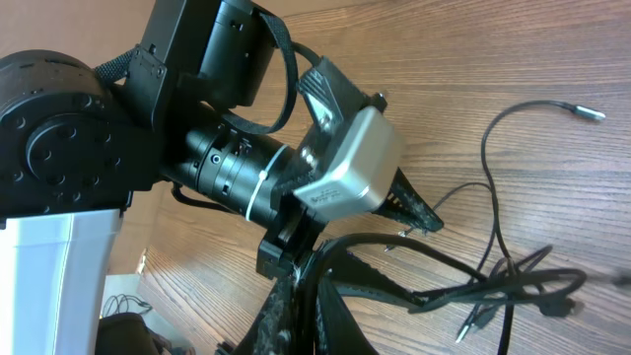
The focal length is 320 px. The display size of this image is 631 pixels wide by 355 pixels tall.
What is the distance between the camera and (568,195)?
38.8cm

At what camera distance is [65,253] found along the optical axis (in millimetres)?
174

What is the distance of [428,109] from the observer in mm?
512

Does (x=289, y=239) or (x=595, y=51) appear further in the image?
(x=595, y=51)

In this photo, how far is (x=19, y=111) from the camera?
133mm

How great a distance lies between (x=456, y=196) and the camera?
46.3 centimetres

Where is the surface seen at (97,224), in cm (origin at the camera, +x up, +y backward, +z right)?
(-2.7, -17.6, -11.9)

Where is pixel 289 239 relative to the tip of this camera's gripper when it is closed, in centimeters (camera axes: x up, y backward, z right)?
(0.0, -8.3, -1.3)

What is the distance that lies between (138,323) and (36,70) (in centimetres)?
25.9

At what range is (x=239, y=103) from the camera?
0.20 meters

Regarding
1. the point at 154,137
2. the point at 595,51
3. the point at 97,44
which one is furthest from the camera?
the point at 97,44

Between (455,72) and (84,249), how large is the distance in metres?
0.52

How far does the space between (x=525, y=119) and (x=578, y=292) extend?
22.1 centimetres

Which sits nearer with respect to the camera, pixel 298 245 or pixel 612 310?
pixel 298 245

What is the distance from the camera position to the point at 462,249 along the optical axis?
446 millimetres

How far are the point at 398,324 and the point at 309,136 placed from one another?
1.399 ft

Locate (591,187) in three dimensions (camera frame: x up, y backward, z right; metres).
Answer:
(-0.014, -0.377, 0.331)

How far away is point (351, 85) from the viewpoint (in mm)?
149

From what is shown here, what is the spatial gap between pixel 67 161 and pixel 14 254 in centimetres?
5.9

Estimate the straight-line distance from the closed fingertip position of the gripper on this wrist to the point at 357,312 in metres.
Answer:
0.47

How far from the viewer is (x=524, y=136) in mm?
427

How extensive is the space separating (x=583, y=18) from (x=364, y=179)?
484mm

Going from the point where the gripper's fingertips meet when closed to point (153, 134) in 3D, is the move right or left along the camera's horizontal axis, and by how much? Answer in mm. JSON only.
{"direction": "left", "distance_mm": 85}

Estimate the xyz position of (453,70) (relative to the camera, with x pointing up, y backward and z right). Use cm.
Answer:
(16.5, -50.0, 22.0)

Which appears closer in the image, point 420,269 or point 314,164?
point 314,164

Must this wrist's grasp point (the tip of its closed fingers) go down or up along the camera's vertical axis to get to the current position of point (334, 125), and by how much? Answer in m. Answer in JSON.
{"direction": "up", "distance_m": 0.057}

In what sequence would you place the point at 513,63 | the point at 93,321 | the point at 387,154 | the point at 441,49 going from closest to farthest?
the point at 387,154 < the point at 93,321 < the point at 513,63 < the point at 441,49
